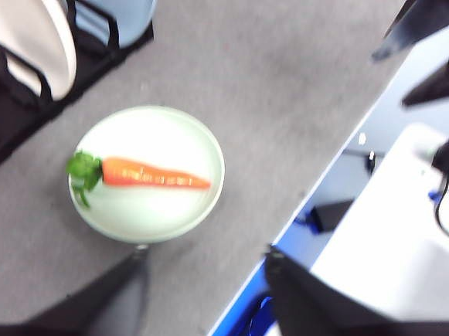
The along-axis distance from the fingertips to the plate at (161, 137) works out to 0.38 m.
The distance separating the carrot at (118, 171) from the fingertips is 0.35 m.
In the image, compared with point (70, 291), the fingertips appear higher.
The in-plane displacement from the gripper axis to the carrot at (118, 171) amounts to 0.12 m to the left and 0.07 m down.
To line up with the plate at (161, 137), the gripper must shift left.
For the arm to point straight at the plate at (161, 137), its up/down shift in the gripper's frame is 0.04 m down.
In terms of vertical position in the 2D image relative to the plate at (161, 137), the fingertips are further down.
